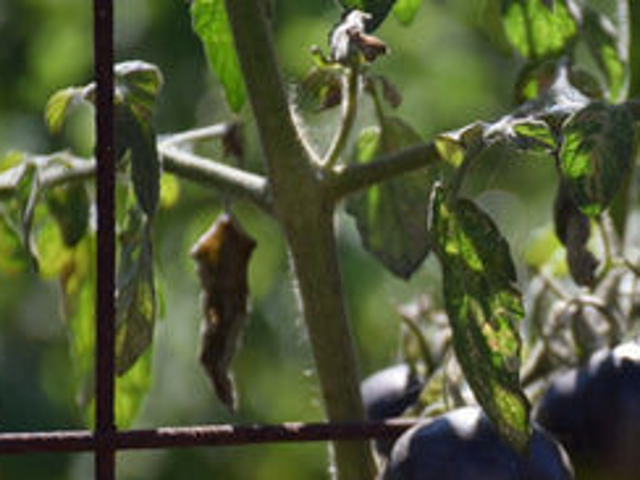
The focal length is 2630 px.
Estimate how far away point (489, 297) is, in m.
0.566
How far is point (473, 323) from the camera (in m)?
0.566
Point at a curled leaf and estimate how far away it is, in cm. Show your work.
Pixel: (224, 300)
Endpoints: (221, 400), (224, 211)
Apparent span = √((224 - 221)² + (400 - 211)²) = 189 px
True span ≈ 4.7 cm
Depth = focal length · true span / apparent span = 2630 · 4.7 / 189 = 65.4 cm
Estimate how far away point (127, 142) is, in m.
0.603
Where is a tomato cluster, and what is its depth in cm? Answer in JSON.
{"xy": [565, 470], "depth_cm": 62.5}
